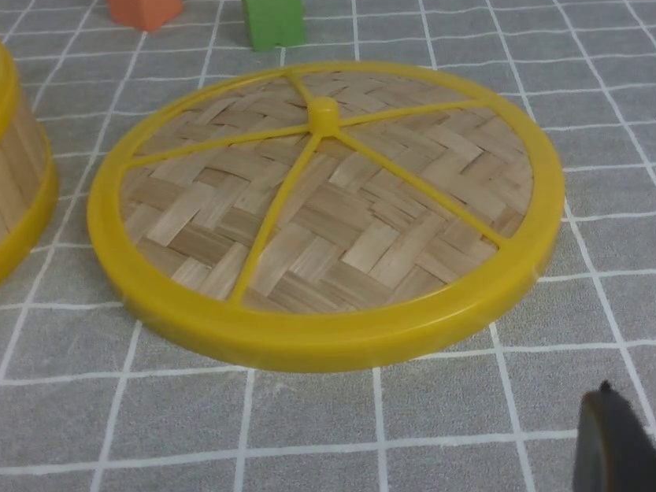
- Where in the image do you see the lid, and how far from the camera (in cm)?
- x=332, y=212, 30.3 cm
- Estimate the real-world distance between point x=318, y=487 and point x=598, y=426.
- 15.9 cm
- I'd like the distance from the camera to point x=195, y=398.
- 27.2 cm
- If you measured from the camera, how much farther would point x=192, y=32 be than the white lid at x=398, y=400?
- no white lid visible
